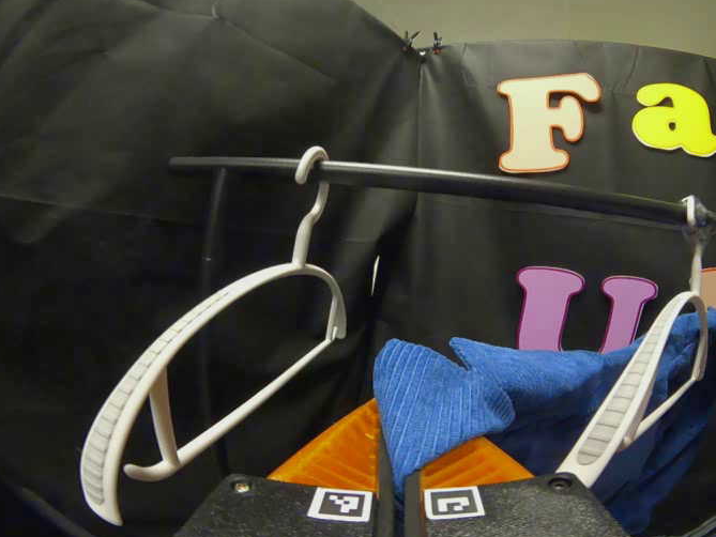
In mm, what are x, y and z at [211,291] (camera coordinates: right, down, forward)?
(-110, 21, 241)

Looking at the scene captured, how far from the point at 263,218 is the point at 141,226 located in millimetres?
221

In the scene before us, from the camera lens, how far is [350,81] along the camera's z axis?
0.694 meters

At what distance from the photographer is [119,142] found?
34.7cm

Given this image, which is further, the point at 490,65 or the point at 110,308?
the point at 490,65

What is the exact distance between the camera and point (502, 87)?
0.752m

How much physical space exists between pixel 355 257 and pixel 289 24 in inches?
24.00

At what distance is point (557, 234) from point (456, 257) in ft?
0.801

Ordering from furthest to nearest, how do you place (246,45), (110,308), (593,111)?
(593,111) → (246,45) → (110,308)

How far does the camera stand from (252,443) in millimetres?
576

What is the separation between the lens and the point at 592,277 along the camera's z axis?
0.580m

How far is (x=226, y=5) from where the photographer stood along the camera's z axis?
411mm

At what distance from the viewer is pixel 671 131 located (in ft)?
1.545

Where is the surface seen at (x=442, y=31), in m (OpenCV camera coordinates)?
(0.280, -0.975, 0.934)

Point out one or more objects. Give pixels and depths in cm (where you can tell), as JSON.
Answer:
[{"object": "blue knitted garment", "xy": [528, 385]}, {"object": "white hanger", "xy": [635, 389]}, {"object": "black rail", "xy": [485, 185], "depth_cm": 19.6}]

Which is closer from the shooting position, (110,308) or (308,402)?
(110,308)

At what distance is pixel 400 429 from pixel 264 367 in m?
0.547

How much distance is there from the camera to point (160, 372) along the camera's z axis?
0.318 feet
